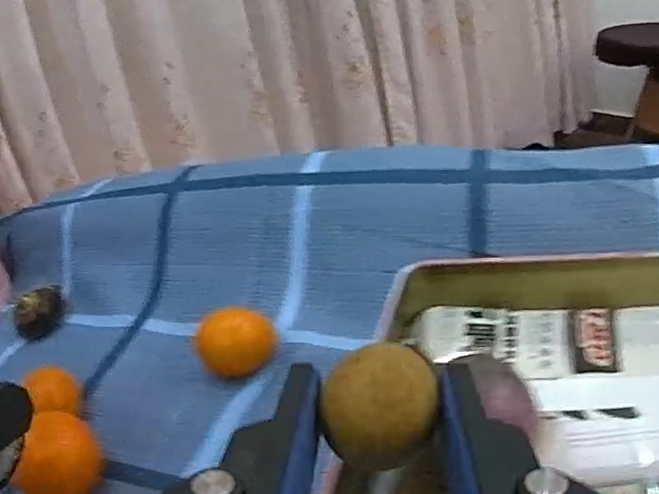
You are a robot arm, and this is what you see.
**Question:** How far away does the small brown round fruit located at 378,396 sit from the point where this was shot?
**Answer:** I'd say 10.8 cm.

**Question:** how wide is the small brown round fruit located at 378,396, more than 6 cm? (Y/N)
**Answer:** N

